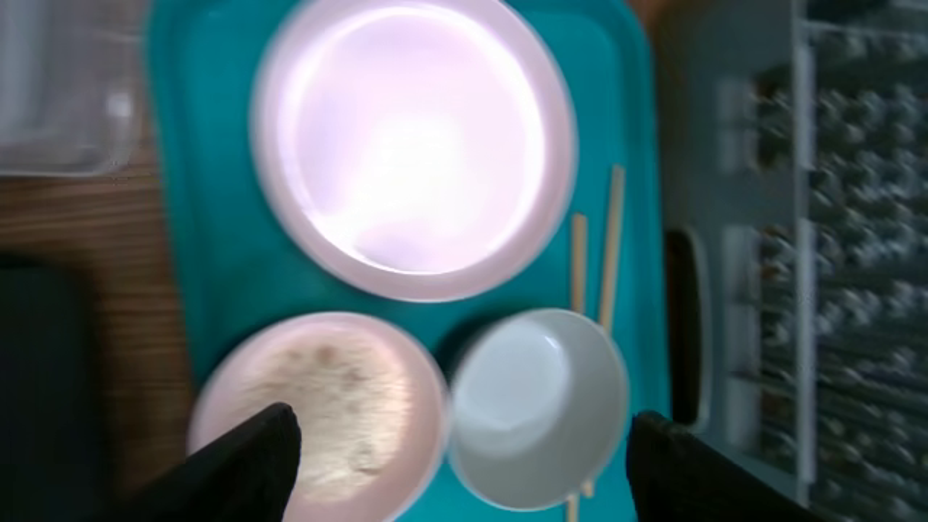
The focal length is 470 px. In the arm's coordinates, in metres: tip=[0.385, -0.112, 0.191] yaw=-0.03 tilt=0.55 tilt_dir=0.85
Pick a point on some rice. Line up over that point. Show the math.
Rice: at (334, 374)
Spot straight below the gripper: (349, 313)
Error right in the picture ≈ -0.006 m
Error up in the picture ≈ -0.037 m
Picture right, in the arm's axes = (cos(yaw), sin(yaw)) = (cos(-0.03), sin(-0.03)) = (1.000, -0.030)
Picture up, in the arm's axes = (-sin(yaw), cos(yaw)) = (0.030, 1.000)
Move = error right · picture right + error up · picture up = -0.006 · (1.000, -0.030) + (-0.037) · (0.030, 1.000) = (-0.007, -0.037) m
Goal = tip + move = (0.385, -0.112) + (-0.007, -0.037) = (0.378, -0.149) m
Distance to move = √((-0.007)² + (-0.037)²) = 0.038 m
Lined up to begin with (within 0.02 m)? 0.038 ≥ 0.02, so no
